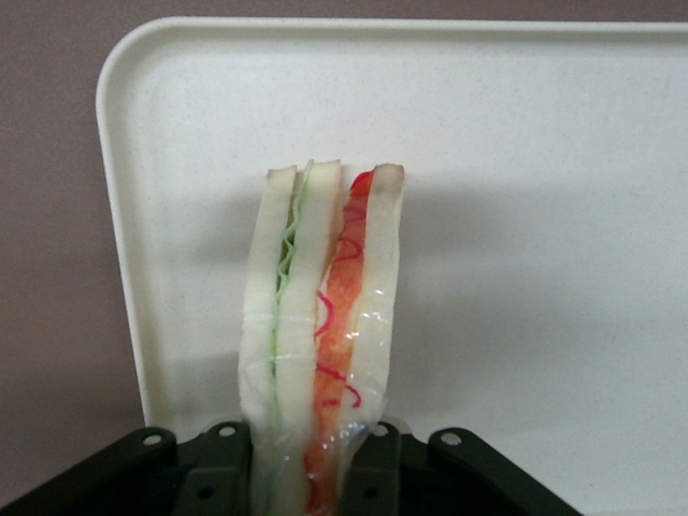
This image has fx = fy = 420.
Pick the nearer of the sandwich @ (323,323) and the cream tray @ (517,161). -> Should be the sandwich.
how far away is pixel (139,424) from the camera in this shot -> Estimated at 205 millimetres.
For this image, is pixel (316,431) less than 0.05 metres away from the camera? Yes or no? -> no
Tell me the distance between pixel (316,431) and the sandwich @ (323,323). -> Looks like 30 millimetres.
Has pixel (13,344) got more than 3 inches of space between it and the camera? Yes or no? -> yes
